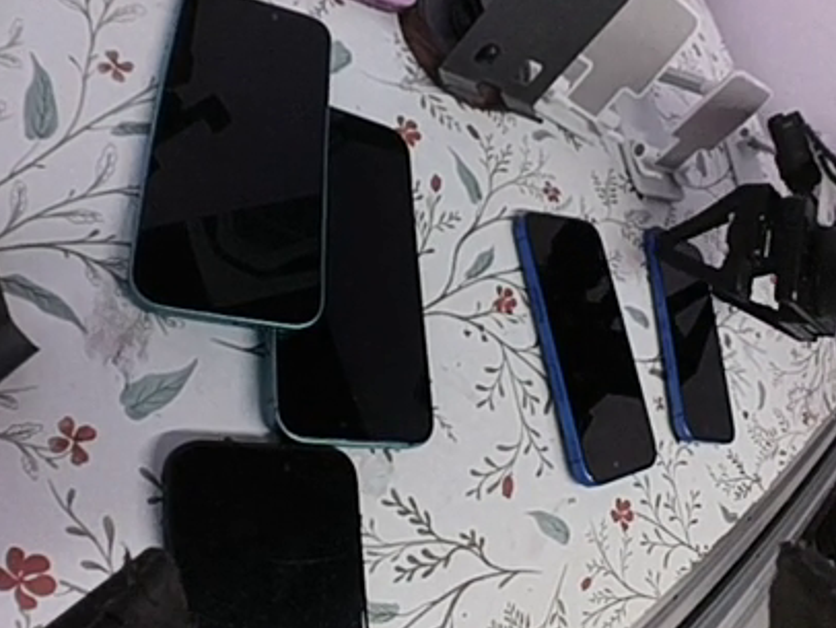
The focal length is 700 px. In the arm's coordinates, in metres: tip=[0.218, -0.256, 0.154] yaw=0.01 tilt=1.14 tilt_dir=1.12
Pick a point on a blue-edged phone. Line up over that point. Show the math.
Blue-edged phone: at (231, 208)
Spot straight below the gripper: (152, 573)
Error right in the image ≈ 0.004 m
Error up in the image ≈ 0.128 m
Image right, in the arm's axes = (cos(yaw), sin(yaw)) = (cos(0.01), sin(0.01)) = (1.000, 0.010)
Image up, in the arm's axes = (-sin(yaw), cos(yaw)) = (-0.010, 1.000)
Move = error right × image right + error up × image up = 0.004 × (1.000, 0.010) + 0.128 × (-0.010, 1.000) = (0.003, 0.128) m
New position = tip + move = (0.218, -0.256) + (0.003, 0.128) = (0.221, -0.128) m
Length of the move = √(0.003² + 0.128²) = 0.128 m
Lined up before moving (within 0.02 m)? 0.128 ≥ 0.02, so no
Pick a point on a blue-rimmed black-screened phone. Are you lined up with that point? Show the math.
Blue-rimmed black-screened phone: at (561, 256)
Spot straight below the gripper: (152, 573)
Error right in the image ≈ 0.191 m
Error up in the image ≈ 0.176 m
Image right, in the arm's axes = (cos(yaw), sin(yaw)) = (cos(0.01), sin(0.01)) = (1.000, 0.010)
Image up, in the arm's axes = (-sin(yaw), cos(yaw)) = (-0.010, 1.000)
Move = error right × image right + error up × image up = 0.191 × (1.000, 0.010) + 0.176 × (-0.010, 1.000) = (0.189, 0.178) m
New position = tip + move = (0.218, -0.256) + (0.189, 0.178) = (0.407, -0.078) m
Length of the move = √(0.189² + 0.178²) = 0.260 m
Lined up (within 0.02 m)? 0.260 ≥ 0.02, so no
